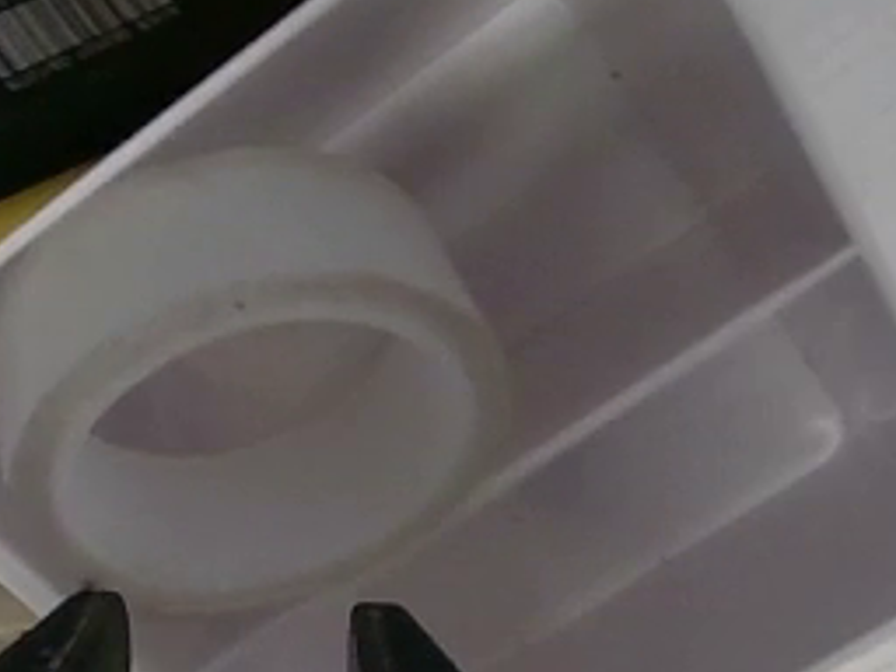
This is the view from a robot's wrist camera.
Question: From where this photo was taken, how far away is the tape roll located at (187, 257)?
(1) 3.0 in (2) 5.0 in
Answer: (2) 5.0 in

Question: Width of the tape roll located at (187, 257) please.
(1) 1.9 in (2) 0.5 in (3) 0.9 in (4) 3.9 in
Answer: (1) 1.9 in

